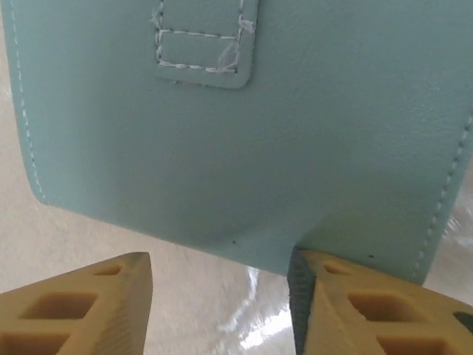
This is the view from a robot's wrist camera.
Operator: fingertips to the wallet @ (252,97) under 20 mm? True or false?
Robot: False
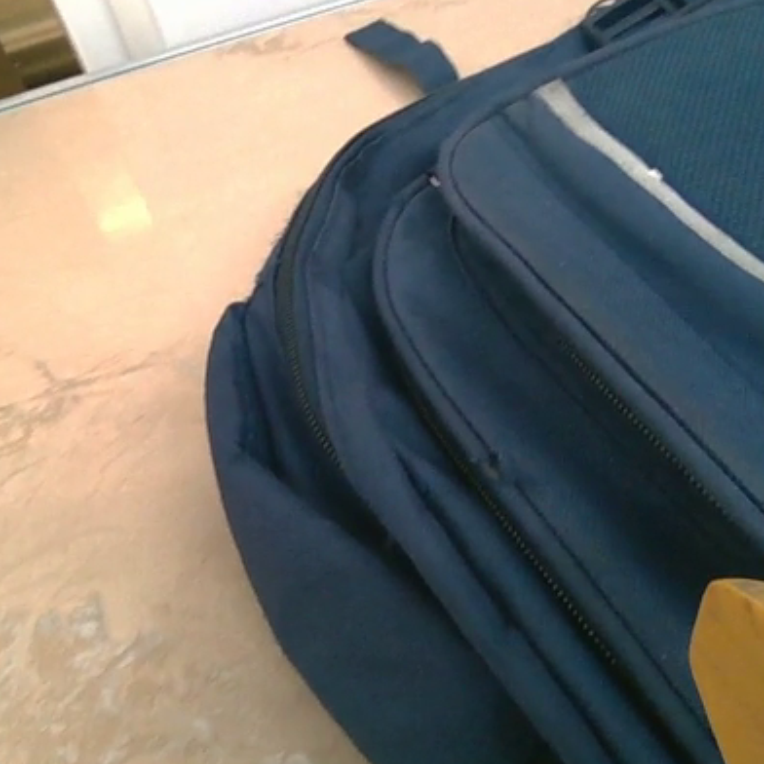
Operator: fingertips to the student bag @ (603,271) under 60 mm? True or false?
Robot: False
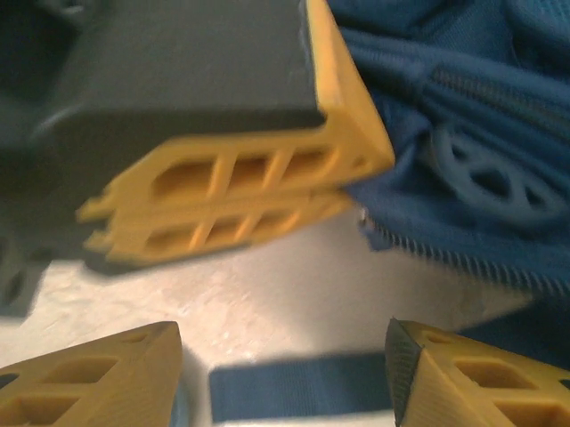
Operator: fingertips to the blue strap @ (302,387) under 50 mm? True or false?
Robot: False
